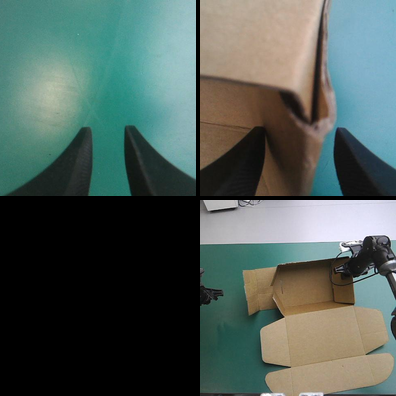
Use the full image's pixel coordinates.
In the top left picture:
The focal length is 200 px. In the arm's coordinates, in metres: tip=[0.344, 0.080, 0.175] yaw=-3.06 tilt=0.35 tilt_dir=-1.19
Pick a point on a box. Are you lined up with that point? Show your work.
Box: pixel (107, 129)
Spot straight below the gripper: (116, 114)
Offset right in the image ≈ -0.010 m
Offset up in the image ≈ -0.016 m
Image right, in the arm's axes = (cos(yaw), sin(yaw)) = (cos(-3.06), sin(-3.06)) = (-0.997, -0.082)
Image up, in the arm's axes = (-sin(yaw), cos(yaw)) = (0.082, -0.997)
Move = offset right × image right + offset up × image up = -0.010 × (-0.997, -0.082) + (-0.016) × (0.082, -0.997) = (0.009, 0.017) m
Target = tip + move = (0.344, 0.080) + (0.009, 0.017) = (0.353, 0.097) m
Length of the move = √(0.009² + 0.017²) = 0.019 m
Lined up (within 0.02 m)? 0.019 < 0.02, so yes
